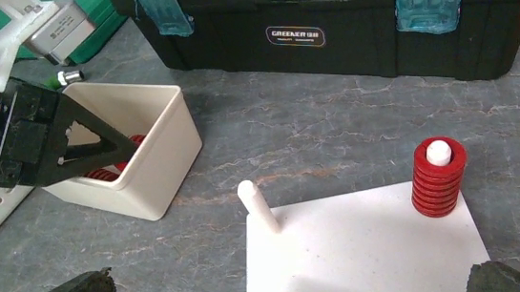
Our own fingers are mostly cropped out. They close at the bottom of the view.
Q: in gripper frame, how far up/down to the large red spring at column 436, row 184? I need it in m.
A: Down: 0.039 meters.
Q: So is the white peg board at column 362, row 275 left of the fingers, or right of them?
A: Right.
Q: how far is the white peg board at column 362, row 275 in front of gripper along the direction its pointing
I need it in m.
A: 0.108 meters.
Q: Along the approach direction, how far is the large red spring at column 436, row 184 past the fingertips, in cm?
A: 11.9 centimeters.
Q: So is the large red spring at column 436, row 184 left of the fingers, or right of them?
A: Right.
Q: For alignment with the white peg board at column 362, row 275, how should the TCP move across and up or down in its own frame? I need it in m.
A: Right: 0.051 meters / down: 0.101 meters.
